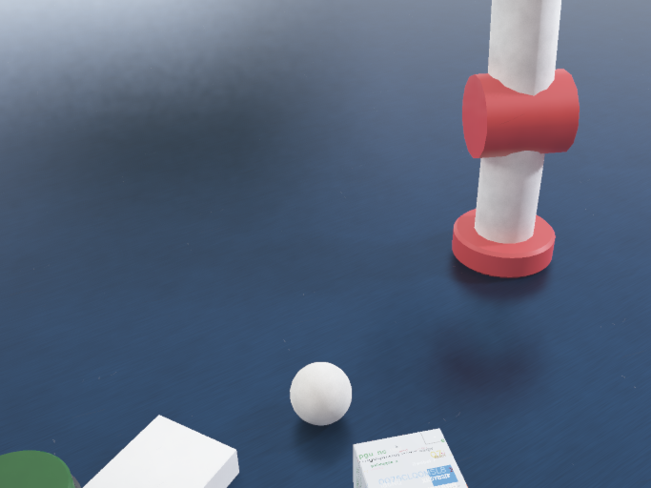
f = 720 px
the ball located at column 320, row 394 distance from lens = 629 millimeters
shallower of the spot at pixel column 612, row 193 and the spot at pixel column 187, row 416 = the spot at pixel column 187, row 416
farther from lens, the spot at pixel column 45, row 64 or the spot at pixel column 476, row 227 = the spot at pixel column 45, row 64
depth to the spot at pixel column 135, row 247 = 938 millimeters
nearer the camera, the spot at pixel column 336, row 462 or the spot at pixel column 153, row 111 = the spot at pixel column 336, row 462
